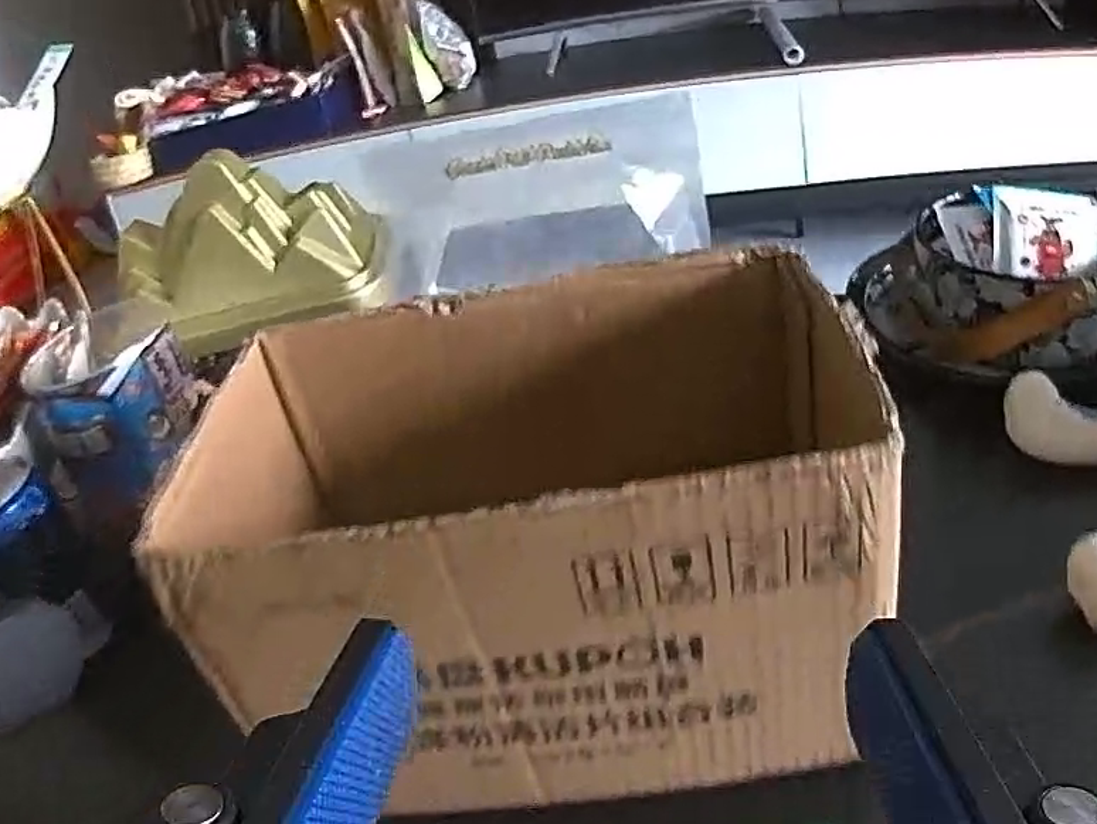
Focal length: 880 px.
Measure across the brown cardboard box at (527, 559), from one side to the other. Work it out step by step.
Real size ≈ 20.2 cm
Opposite edges: (489, 293), (562, 800)
Size in pixels = √((562 - 489)² + (800 - 293)²) = 512 px
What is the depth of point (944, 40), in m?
1.351
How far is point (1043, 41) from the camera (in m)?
1.290
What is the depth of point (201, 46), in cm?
163.5
